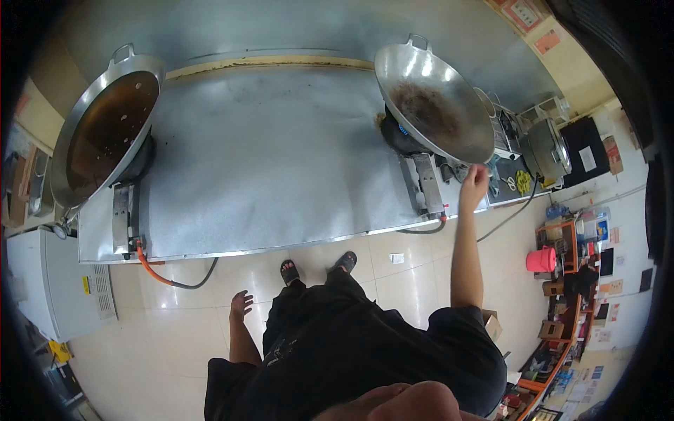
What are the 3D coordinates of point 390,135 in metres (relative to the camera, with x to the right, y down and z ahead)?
(0.246, -0.313, 0.867)

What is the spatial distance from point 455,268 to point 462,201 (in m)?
0.155

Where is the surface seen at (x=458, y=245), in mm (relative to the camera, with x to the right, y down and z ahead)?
(295, 85, 442)

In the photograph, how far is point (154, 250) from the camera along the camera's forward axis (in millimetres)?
539

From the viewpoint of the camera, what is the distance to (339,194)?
2.480 feet

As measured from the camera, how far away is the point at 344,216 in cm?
73.8

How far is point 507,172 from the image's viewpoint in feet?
3.521

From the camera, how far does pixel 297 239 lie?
2.224 feet

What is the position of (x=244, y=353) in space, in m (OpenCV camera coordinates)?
(-0.216, 0.355, 0.415)

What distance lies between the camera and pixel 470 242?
422 millimetres

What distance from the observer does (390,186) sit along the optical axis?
0.811 metres

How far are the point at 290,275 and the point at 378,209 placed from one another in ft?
2.797

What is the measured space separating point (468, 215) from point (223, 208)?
697 millimetres

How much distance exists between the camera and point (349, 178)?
2.578 ft

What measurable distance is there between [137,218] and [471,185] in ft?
3.405

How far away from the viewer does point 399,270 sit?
1.678 m

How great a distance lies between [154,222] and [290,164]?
0.542m

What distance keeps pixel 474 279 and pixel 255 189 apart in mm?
693
